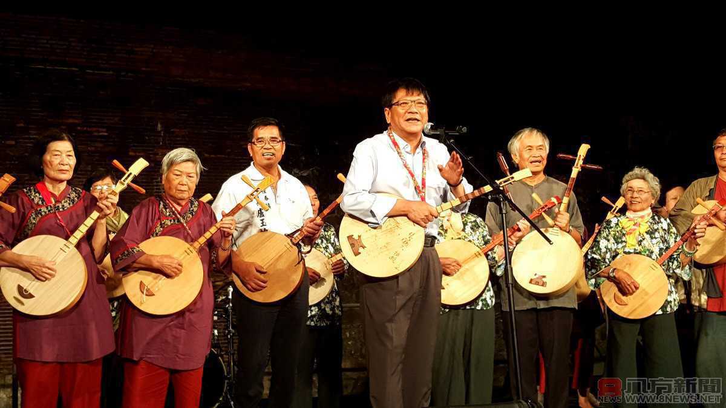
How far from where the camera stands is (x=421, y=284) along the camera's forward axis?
333cm

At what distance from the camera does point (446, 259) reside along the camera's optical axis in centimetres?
470

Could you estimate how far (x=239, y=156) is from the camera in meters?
6.37

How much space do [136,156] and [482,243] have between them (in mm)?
3022

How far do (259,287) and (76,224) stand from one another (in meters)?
1.06

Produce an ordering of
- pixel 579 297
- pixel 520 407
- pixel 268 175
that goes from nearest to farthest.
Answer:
pixel 520 407, pixel 268 175, pixel 579 297

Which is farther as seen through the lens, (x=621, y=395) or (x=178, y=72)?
(x=178, y=72)

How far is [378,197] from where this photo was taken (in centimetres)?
333

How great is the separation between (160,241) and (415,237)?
1.46 metres

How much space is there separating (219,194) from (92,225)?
0.75 meters

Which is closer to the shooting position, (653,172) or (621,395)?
(621,395)

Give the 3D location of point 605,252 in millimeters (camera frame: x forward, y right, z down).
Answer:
(4859, 1686, 337)

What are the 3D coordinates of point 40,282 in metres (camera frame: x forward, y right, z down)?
(3.68, -1.70, 0.41)

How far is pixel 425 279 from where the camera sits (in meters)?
3.35

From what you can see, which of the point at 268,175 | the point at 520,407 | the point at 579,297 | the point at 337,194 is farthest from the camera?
the point at 337,194

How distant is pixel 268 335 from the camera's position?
4.05 m

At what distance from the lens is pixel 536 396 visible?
4391 millimetres

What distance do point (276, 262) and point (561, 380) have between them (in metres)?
1.96

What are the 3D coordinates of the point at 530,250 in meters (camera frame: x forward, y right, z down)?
(4.52, 1.09, 0.30)

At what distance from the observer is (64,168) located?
383 centimetres

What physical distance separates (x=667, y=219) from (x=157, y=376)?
359cm

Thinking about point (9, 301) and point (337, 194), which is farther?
point (337, 194)

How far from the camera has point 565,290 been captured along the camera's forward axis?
4422mm
